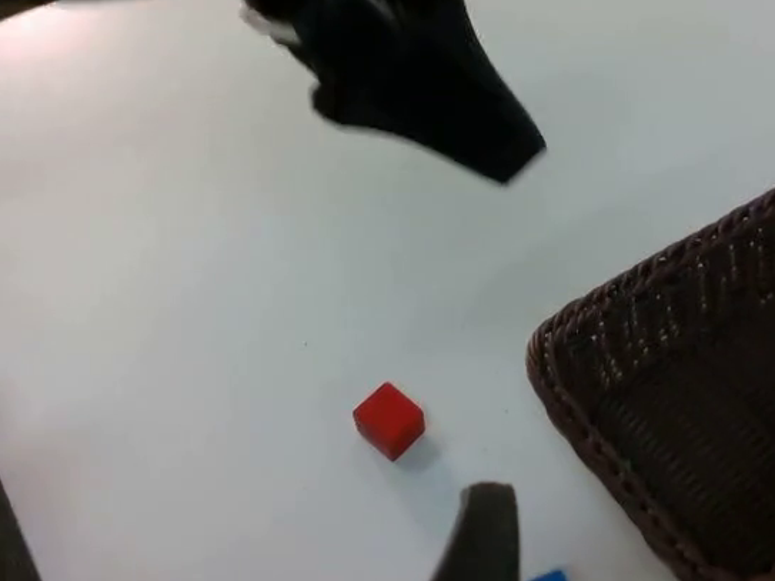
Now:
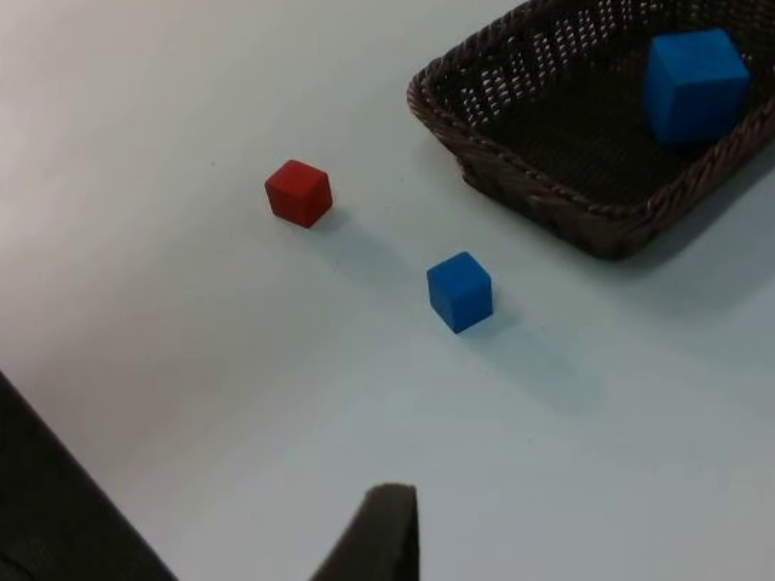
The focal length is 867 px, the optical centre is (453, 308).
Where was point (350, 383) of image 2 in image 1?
out of view
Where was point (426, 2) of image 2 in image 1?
[575, 149]
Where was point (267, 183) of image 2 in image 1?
[356, 412]
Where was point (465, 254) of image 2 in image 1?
[560, 576]
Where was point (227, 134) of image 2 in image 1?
[329, 306]
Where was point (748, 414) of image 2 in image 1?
out of view
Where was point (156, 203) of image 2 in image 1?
[239, 391]
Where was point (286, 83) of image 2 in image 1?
[402, 243]
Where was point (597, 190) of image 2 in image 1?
[730, 488]
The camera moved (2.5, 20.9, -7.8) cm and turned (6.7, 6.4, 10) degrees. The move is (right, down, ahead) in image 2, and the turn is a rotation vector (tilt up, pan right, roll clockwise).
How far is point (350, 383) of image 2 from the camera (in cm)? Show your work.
In image 1: out of view, so can't triangulate
Depth by eye ≈ 48.1 cm
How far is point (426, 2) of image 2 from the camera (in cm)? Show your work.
In image 1: (575, 149)
Lens distortion: small
Corrected for the turn = (575, 149) rotated by (-6.7, -6.4, -10) degrees = (457, 243)
Disparity in y = 243 - 2 = 241 px
Pixels from centre = 243 - 308 = -65 px
Depth = (focal length × move down - pixels from centre × move ahead) / disparity = (867 × 20.9 - (-65) × (-7.8)) / 241 = (18120.3 - 507) / 241 = 17613.3 / 241 = 73.1 cm
